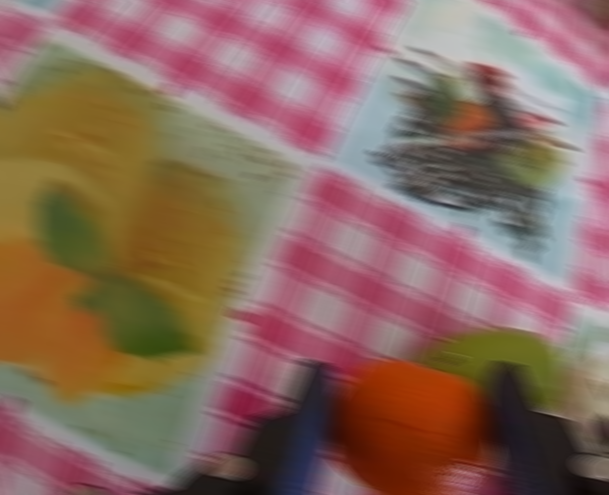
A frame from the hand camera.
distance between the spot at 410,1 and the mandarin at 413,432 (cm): 19.3
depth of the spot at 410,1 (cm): 20.9
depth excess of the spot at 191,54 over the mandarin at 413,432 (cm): 7.6
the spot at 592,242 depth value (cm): 20.5
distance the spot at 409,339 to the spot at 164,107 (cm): 12.2
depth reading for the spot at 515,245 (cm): 19.2
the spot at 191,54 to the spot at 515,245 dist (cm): 15.2
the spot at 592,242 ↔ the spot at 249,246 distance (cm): 15.9
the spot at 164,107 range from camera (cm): 16.8
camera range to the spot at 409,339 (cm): 17.2
